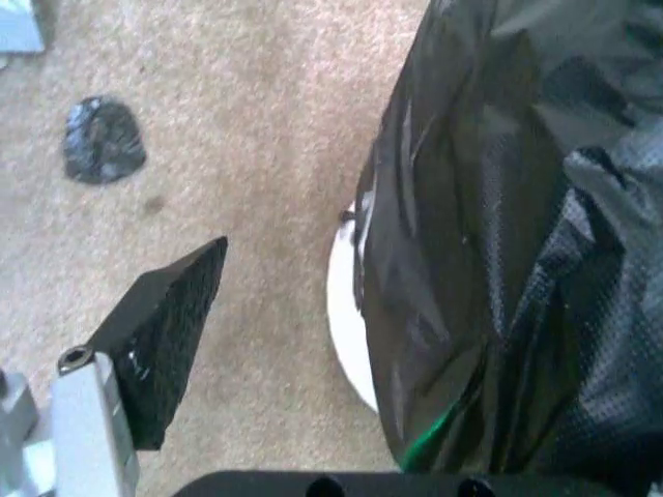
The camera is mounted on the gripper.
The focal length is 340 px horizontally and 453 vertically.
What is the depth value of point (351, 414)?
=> 34.9cm
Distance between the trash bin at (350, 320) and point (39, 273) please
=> 27.8cm
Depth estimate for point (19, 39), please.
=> 27.5cm
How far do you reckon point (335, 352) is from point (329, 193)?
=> 12.9cm
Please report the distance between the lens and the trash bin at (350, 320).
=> 34.5cm
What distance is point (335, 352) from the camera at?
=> 35.1cm
